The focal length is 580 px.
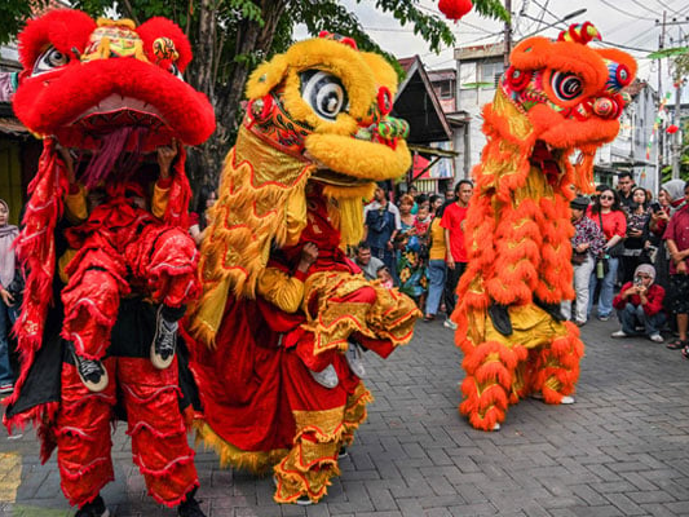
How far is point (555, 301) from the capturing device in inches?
169

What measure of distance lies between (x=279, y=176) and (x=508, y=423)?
2603 millimetres

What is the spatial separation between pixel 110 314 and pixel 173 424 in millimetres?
647

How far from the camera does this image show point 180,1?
7.03 metres

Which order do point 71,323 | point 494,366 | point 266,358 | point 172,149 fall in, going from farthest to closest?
point 494,366 > point 266,358 > point 172,149 > point 71,323

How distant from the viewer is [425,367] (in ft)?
19.6

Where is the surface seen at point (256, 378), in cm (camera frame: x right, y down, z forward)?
(-49, 66, 320)

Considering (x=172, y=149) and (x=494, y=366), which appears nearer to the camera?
(x=172, y=149)

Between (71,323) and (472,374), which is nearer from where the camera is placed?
(71,323)

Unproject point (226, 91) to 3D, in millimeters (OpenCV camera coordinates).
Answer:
(-1611, -2289, 7861)

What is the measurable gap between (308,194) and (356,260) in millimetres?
3695

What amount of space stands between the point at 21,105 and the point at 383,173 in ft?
5.36

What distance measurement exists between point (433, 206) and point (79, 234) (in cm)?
876

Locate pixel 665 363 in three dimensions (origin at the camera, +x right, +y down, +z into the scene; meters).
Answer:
(3.28, 1.08, 6.22)

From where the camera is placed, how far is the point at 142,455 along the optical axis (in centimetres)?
263

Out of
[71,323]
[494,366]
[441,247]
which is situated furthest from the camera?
[441,247]

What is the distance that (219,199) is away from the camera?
311 cm

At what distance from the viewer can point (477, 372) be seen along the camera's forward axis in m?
4.08

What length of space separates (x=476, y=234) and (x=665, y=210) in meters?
5.18

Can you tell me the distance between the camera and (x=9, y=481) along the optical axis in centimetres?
333

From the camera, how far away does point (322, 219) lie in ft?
10.4

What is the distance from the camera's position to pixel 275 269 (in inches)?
121

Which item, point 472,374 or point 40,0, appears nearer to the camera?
point 472,374
